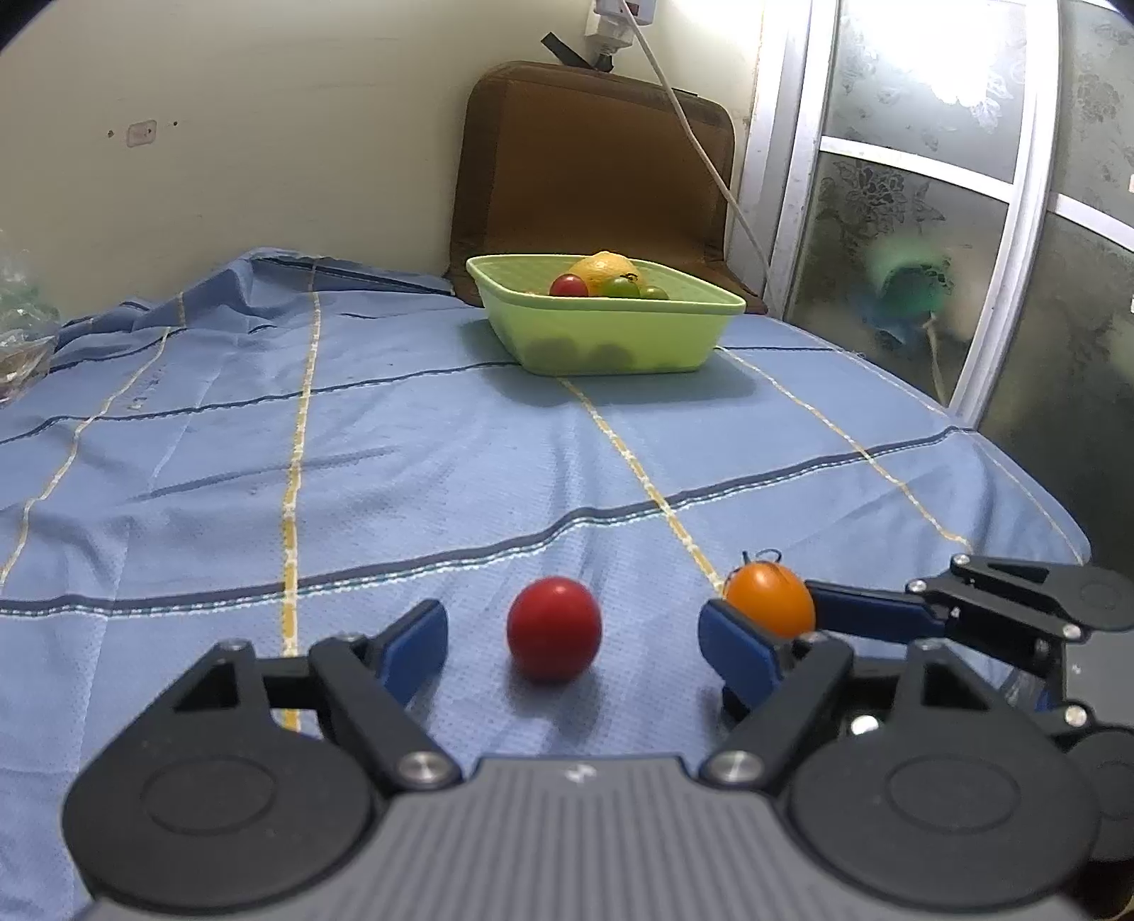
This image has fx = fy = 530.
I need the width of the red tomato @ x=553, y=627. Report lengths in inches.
approx. 1.0 in

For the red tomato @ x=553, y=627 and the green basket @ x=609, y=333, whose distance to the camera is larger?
the green basket

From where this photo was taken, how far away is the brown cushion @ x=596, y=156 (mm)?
approx. 513 mm

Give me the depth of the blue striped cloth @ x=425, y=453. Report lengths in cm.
approx. 23.2 cm

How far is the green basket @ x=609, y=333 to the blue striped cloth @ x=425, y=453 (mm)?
approx. 136 mm

